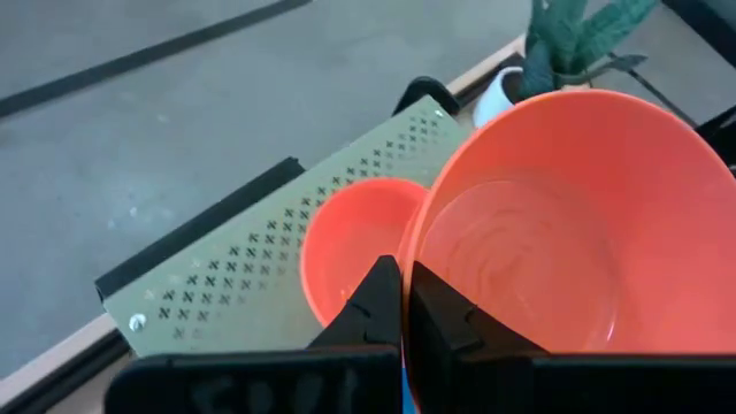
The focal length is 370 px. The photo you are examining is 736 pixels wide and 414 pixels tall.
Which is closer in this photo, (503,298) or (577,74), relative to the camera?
(503,298)

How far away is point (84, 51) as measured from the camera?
1.43 m

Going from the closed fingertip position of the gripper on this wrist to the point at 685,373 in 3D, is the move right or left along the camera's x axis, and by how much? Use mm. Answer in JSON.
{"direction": "right", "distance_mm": 21}

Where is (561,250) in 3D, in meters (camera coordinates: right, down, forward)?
(0.076, 0.015, 0.149)

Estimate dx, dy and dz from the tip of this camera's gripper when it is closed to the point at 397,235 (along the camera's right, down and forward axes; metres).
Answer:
(0.010, -0.001, 0.175)

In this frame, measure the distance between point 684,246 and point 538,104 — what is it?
0.09m

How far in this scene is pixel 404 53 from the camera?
188.9 centimetres

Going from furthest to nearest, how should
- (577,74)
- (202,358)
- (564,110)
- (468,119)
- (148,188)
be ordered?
(148,188), (468,119), (577,74), (564,110), (202,358)

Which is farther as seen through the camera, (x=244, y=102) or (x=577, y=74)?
(x=244, y=102)

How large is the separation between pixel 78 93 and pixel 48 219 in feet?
1.65

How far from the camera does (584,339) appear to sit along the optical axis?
15.1 centimetres

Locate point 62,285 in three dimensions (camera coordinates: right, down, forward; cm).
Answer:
(-88.8, 21.3, 106.1)

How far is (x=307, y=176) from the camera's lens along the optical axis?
302 mm

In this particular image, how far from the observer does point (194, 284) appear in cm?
24.7

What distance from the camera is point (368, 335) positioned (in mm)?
63

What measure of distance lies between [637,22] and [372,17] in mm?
1769

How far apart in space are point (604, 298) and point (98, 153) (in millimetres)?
1529

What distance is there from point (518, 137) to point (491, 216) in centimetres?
3.2

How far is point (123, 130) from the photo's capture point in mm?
1319

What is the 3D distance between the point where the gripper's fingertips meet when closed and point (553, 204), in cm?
7.6

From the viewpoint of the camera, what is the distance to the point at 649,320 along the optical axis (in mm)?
145

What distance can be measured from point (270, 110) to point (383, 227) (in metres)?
1.37

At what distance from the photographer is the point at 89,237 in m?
1.13

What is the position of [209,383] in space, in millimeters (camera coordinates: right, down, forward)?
(-16, 17, 36)

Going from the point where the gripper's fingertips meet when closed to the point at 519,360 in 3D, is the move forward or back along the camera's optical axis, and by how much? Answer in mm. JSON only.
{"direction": "back", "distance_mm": 68}

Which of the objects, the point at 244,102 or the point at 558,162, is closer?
the point at 558,162

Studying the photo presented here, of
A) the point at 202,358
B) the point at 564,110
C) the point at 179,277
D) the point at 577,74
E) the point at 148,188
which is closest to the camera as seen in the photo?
the point at 202,358
